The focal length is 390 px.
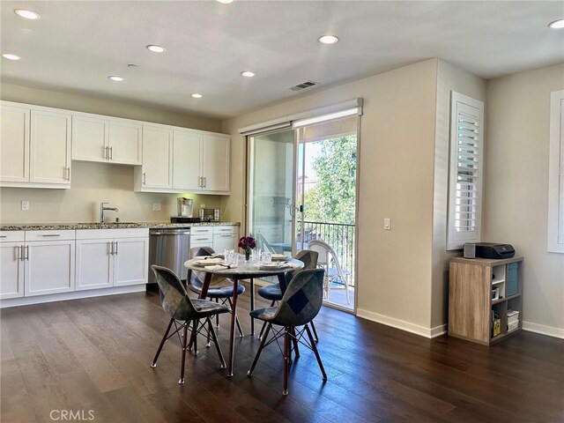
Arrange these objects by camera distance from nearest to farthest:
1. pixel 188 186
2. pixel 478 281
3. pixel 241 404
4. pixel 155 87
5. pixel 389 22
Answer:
pixel 241 404 < pixel 389 22 < pixel 478 281 < pixel 155 87 < pixel 188 186

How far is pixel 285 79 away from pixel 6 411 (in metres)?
3.83

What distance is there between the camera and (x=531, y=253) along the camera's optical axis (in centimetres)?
397

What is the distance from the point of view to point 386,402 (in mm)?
2436

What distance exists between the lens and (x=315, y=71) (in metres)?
4.14

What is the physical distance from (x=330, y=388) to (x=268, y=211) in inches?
141

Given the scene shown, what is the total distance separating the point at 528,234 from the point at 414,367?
2.05 meters

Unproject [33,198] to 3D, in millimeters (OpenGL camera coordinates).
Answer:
(-3219, 165, -4988)

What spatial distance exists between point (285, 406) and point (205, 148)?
4687 millimetres

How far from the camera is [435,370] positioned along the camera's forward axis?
294 cm

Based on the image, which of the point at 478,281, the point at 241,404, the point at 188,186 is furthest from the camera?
the point at 188,186

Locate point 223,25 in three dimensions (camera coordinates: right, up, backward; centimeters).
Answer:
(-47, 148, -309)

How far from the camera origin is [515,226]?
13.4 ft

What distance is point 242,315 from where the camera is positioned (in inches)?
169

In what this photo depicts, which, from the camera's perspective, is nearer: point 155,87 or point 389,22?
point 389,22

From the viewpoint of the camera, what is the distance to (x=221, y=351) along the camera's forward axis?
128 inches

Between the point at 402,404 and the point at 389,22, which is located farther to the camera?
the point at 389,22

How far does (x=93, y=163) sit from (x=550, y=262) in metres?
5.69

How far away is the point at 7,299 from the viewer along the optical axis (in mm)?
4363

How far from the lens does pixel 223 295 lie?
11.4 feet

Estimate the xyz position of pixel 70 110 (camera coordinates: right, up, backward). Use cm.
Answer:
(-278, 132, -506)

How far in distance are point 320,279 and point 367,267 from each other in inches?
70.5

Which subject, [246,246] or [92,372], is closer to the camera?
[92,372]
